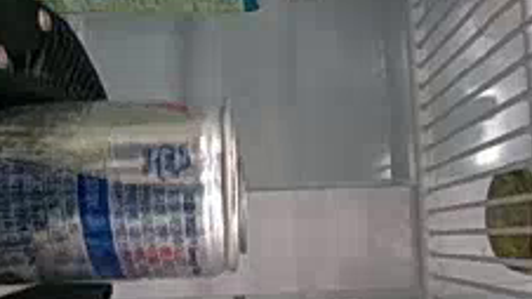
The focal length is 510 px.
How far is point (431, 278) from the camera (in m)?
0.399
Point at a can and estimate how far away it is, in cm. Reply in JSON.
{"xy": [81, 191], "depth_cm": 13.0}
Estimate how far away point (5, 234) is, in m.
0.130
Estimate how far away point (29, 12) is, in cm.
13.6
